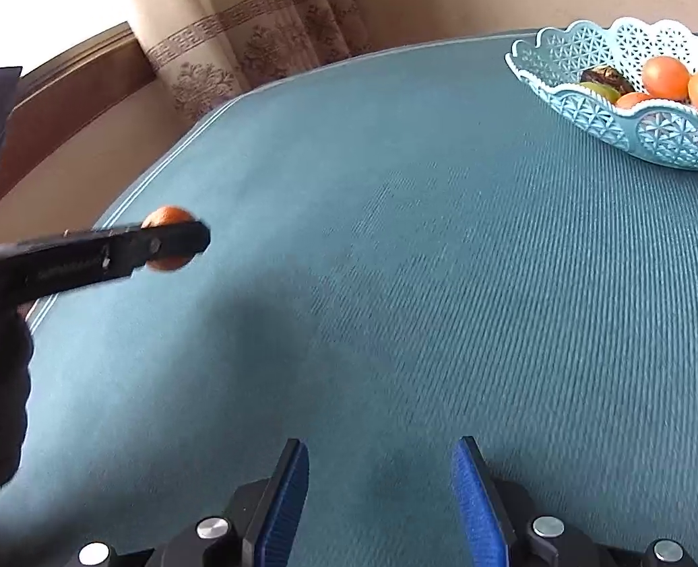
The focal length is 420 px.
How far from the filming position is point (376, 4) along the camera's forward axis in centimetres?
130.0

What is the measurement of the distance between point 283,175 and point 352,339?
0.19 meters

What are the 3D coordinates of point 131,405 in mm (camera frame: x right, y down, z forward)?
(-126, 65, 206)

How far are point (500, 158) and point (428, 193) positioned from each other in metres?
0.05

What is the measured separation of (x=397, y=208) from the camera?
0.778 feet

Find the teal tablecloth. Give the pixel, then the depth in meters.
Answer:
(517, 302), 0.158 meters

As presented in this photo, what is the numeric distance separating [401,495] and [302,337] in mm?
90

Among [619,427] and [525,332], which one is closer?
[619,427]

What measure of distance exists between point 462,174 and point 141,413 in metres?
0.23

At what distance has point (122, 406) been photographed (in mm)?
208

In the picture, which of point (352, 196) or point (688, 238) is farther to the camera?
point (352, 196)

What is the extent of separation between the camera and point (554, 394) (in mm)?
126

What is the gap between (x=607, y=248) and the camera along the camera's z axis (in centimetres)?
15.9

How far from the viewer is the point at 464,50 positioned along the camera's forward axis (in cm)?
45.5

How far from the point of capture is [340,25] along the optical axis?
4.210ft

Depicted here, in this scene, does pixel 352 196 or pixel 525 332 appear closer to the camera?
pixel 525 332

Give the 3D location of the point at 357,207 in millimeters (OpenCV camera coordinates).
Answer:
(5, -47, 252)

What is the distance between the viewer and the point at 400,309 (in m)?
0.18
